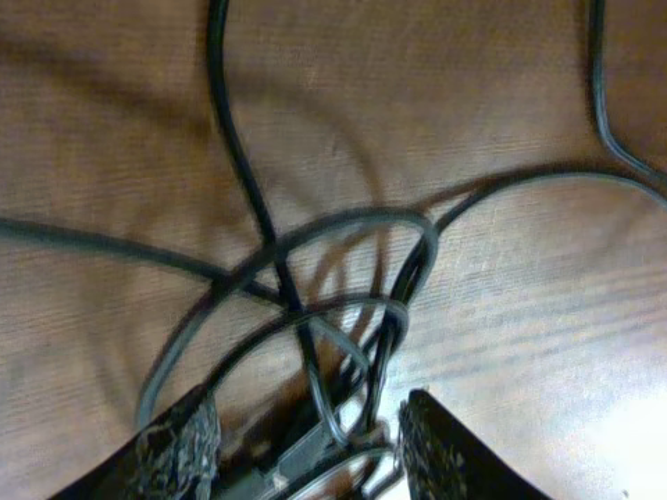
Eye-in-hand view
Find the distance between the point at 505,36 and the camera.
12.0 centimeters

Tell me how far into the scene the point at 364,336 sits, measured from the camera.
14.4 centimeters

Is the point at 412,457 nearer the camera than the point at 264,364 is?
yes

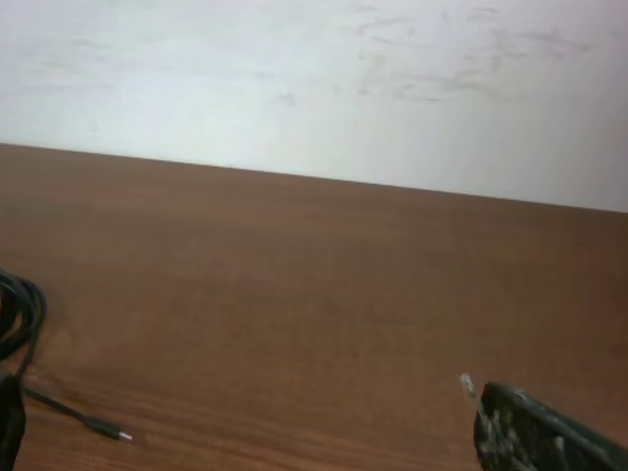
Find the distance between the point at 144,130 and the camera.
61.9 centimeters

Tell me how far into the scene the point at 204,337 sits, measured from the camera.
34.7 centimeters

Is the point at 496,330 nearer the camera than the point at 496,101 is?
yes

